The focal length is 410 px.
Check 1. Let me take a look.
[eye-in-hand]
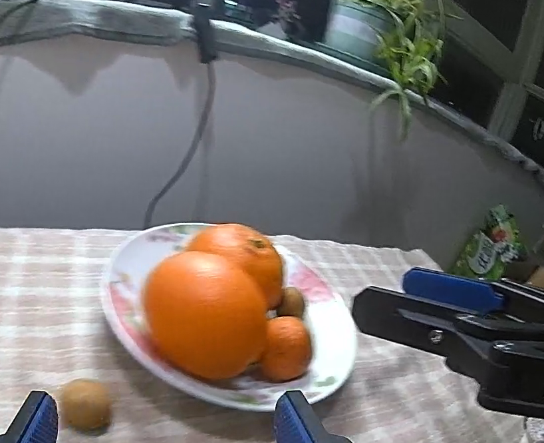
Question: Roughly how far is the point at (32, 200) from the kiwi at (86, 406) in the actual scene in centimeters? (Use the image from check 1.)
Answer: 36.4cm

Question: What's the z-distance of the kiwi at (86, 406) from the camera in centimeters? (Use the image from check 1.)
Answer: 17.1cm

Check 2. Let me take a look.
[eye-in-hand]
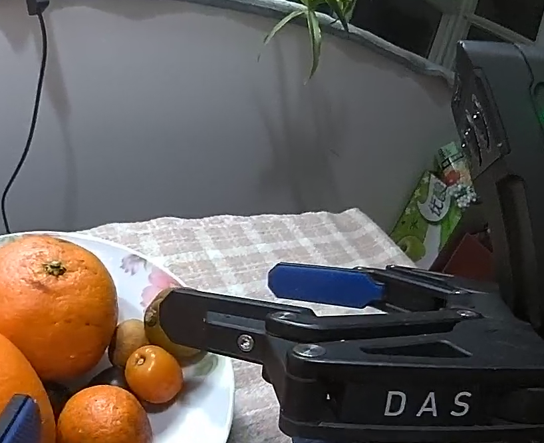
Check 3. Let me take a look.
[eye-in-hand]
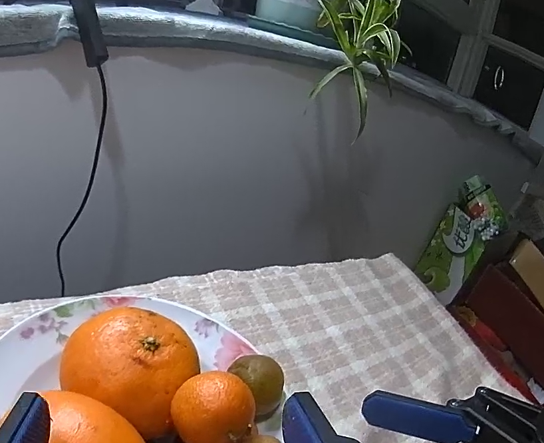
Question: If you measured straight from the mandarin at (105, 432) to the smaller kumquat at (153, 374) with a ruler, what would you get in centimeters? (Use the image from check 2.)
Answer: 3.9cm

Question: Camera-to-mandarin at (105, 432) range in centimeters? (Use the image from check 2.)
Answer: 12.2cm

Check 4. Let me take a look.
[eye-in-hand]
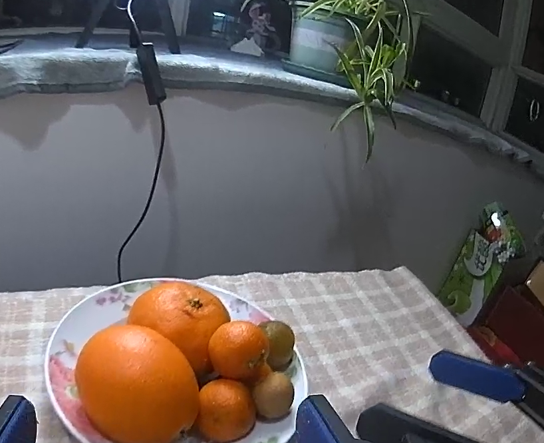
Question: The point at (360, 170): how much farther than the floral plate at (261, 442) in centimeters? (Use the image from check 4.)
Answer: 41.2cm

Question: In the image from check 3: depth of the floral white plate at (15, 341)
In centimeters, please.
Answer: 18.7cm

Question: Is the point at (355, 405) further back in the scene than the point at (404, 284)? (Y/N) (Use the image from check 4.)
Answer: N

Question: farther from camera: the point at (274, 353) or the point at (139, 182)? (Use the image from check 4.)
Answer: the point at (139, 182)

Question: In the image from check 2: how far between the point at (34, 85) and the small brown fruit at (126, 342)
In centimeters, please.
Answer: 28.8cm

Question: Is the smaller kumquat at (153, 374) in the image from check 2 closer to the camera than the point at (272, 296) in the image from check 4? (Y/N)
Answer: Y

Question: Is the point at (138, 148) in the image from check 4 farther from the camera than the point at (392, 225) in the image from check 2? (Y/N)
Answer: N

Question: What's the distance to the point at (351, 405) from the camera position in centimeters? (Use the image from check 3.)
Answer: 27.0cm

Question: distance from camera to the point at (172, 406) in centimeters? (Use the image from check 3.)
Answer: 16.2cm

